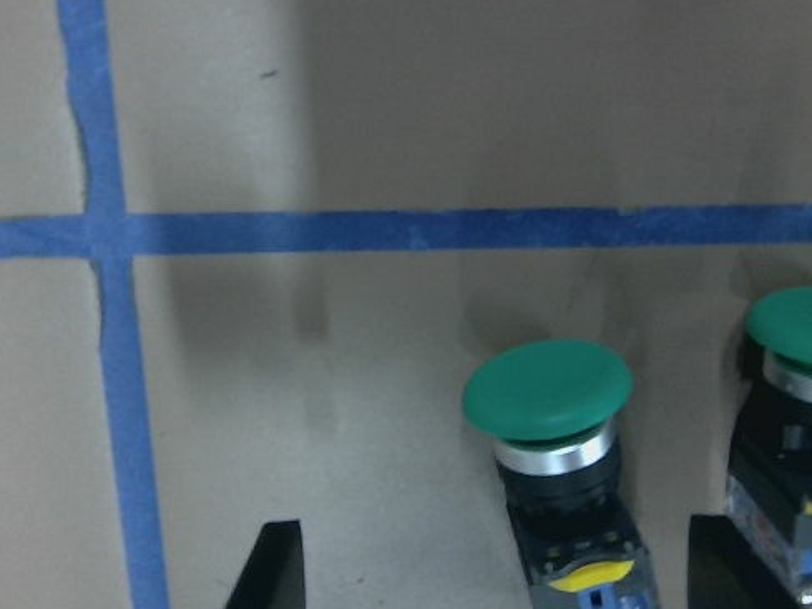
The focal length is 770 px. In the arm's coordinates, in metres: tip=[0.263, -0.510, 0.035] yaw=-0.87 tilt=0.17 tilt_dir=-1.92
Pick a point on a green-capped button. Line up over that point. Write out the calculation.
Green-capped button: at (547, 389)
Where the gripper would land: (465, 447)
Error right in the picture: about 0.016 m
Error up in the picture: about 0.026 m
Picture right, in the arm's axes = (cos(yaw), sin(yaw)) = (cos(-0.87), sin(-0.87)) = (0.645, -0.764)
Picture up, in the arm's axes = (-sin(yaw), cos(yaw)) = (0.764, 0.645)
Move = error right * picture right + error up * picture up = 0.016 * (0.645, -0.764) + 0.026 * (0.764, 0.645) = (0.030, 0.005) m
Goal = tip + move = (0.263, -0.510) + (0.030, 0.005) = (0.293, -0.505) m
Length of the move = sqrt(0.030^2 + 0.005^2) = 0.030 m
Lined up to begin with (within 0.02 m)? 0.030 >= 0.02, so no
